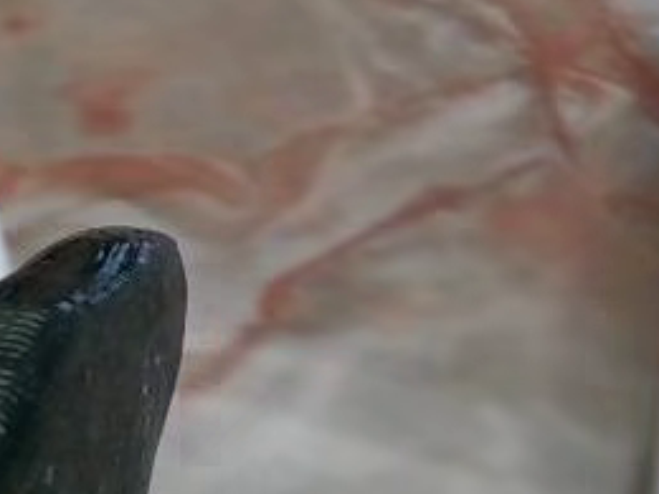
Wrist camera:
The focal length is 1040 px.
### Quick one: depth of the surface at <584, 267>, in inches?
11.4

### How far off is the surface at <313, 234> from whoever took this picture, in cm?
29.9

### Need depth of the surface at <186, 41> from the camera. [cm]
39.2

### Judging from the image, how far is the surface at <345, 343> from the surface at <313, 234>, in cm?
4.7

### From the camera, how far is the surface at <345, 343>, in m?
0.263

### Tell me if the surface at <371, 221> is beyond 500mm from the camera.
No

